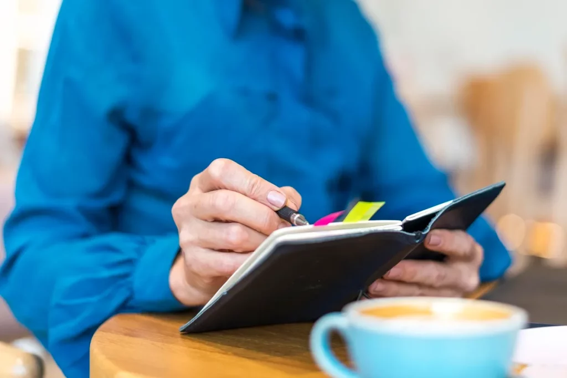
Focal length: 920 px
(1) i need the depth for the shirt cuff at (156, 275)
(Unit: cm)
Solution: 82.9
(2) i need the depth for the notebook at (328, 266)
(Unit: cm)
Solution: 69.4
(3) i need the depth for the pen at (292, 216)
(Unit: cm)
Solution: 74.3
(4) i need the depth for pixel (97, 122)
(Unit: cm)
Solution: 93.8
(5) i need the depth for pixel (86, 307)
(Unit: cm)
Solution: 83.6
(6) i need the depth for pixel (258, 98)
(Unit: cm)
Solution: 102.6
